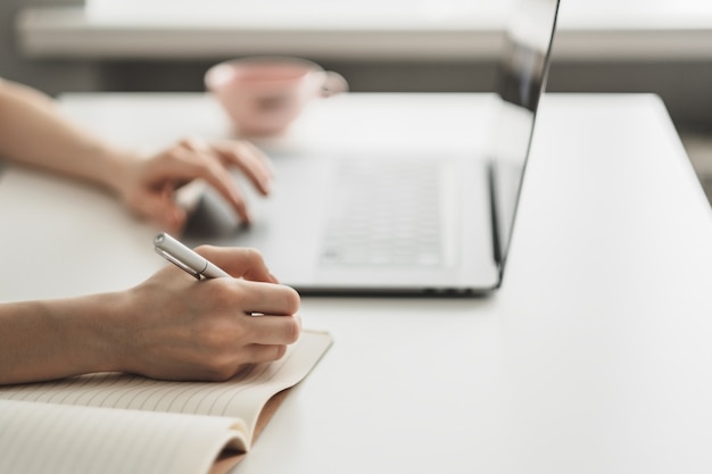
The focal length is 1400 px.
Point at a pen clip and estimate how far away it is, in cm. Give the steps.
Pixel: (179, 264)
Edges: (156, 248), (201, 277)
Span in pixels = √((201 - 156)² + (277 - 248)²) = 54 px
Real span ≈ 3.3 cm
Distance = focal length · real span / span in pixels = 1400 · 3.3 / 54 = 85.6 cm
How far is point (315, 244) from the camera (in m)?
1.031
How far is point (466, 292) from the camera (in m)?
0.971
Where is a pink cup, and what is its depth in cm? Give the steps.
Pixel: (268, 91)
Edges: (215, 96), (347, 83)
Span in pixels = √((347 - 215)² + (96 - 83)²) = 133 px
Real span ≈ 12.3 cm
Distance = focal length · real span / span in pixels = 1400 · 12.3 / 133 = 129.5 cm
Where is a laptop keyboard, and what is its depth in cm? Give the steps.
Pixel: (385, 216)
Edges: (325, 235), (439, 198)
Span in pixels = √((439 - 325)² + (235 - 198)²) = 120 px
Real span ≈ 9.2 cm
Distance = focal length · real span / span in pixels = 1400 · 9.2 / 120 = 107.3 cm
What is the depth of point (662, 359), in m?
0.887
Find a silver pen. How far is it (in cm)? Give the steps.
Pixel: (187, 258)
Edges: (154, 239), (229, 276)
Span in pixels = √((229 - 154)² + (276 - 239)²) = 84 px
Real span ≈ 5.0 cm
Distance = focal length · real span / span in pixels = 1400 · 5.0 / 84 = 83.3 cm
